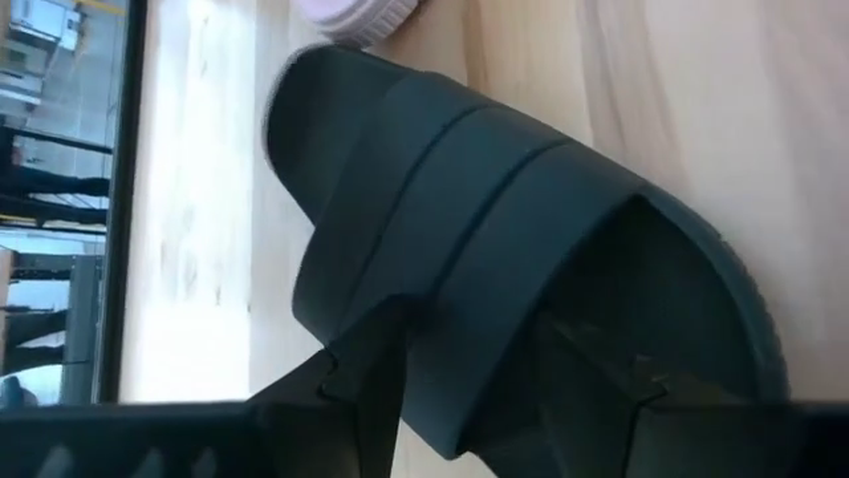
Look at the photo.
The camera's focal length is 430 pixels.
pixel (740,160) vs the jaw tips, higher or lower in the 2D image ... higher
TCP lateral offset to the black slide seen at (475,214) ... right 0.2 cm
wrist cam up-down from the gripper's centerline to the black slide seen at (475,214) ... up 2.4 cm
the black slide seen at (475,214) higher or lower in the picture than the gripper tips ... higher
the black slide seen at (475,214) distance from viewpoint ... 11.2 cm
